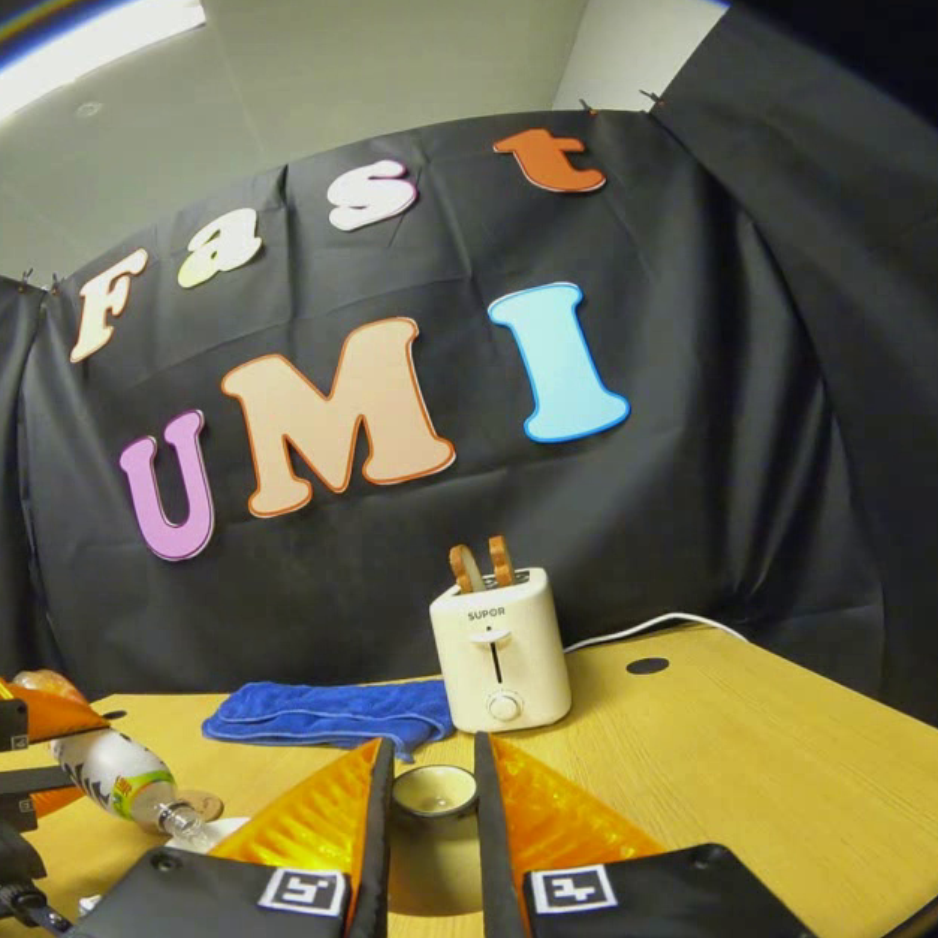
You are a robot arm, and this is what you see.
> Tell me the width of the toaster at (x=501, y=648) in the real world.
Roughly 12.3 cm.
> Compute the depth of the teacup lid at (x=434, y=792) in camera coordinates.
I'd estimate 12.1 cm.
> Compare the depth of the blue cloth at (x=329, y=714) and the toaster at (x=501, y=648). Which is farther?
The blue cloth is deeper.
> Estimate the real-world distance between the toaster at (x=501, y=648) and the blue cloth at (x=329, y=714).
It comes to 23.3 cm.
